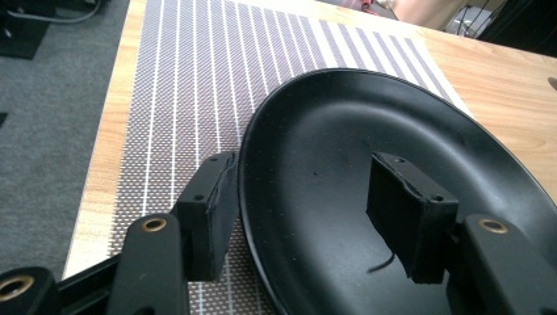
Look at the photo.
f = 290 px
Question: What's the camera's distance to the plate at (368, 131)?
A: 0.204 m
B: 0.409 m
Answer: A

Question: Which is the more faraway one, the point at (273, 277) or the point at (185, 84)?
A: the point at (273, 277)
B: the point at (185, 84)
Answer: B

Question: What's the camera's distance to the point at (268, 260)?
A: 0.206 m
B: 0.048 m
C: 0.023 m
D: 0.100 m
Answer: D

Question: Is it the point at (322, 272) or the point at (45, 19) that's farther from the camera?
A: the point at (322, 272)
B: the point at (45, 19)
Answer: B

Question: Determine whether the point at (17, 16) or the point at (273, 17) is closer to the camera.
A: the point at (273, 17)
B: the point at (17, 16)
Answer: A

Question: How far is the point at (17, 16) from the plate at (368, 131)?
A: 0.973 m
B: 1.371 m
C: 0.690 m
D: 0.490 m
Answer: B

